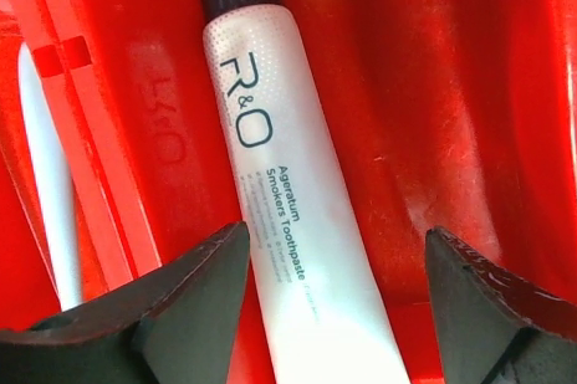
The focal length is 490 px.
[request] For alignment with the toothbrush, what lateral step should the arm take?
[reply] 11.2cm to the left.
[request] Forward distance along the gripper's axis, fingertips to the toothbrush?
[reply] 4.0cm.
